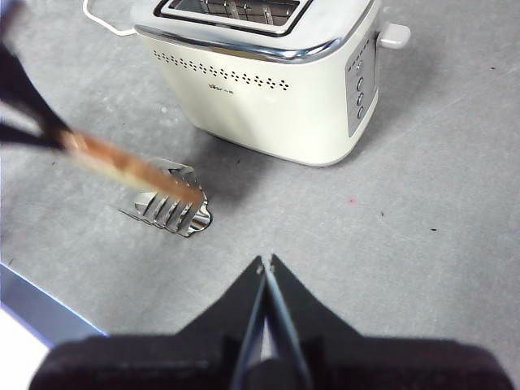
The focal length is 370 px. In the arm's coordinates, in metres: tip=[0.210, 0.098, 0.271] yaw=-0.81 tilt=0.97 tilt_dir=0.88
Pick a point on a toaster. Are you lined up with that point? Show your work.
Toaster: pixel (260, 81)
Where the gripper would land if it went straight down: (314, 384)
Gap right in the image ~ -0.026 m
Gap up in the image ~ 0.234 m
Image right, in the arm's axes = (cos(yaw), sin(yaw)) = (cos(-0.81), sin(-0.81)) = (0.689, -0.724)
Image up, in the arm's axes = (-sin(yaw), cos(yaw)) = (0.724, 0.689)
Move = gap right * image right + gap up * image up = -0.026 * (0.689, -0.724) + 0.234 * (0.724, 0.689) = (0.152, 0.180) m
Target = tip + move = (0.210, 0.098) + (0.152, 0.180) = (0.362, 0.278) m
Distance to move = sqrt(0.152**2 + 0.180**2) = 0.236 m
Lined up (within 0.02 m)? 0.236 >= 0.02, so no
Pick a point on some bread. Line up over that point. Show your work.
Bread: pixel (131, 166)
Where the gripper would land if it went straight down: (314, 384)
Gap right in the image ~ -0.132 m
Gap up in the image ~ 0.144 m
Image right, in the arm's axes = (cos(yaw), sin(yaw)) = (cos(-0.81), sin(-0.81)) = (0.689, -0.724)
Image up, in the arm's axes = (-sin(yaw), cos(yaw)) = (0.724, 0.689)
Move = gap right * image right + gap up * image up = -0.132 * (0.689, -0.724) + 0.144 * (0.724, 0.689) = (0.013, 0.195) m
Target = tip + move = (0.210, 0.098) + (0.013, 0.195) = (0.223, 0.293) m
Distance to move = sqrt(0.013**2 + 0.195**2) = 0.195 m
Lined up already (within 0.02 m)? 0.195 >= 0.02, so no
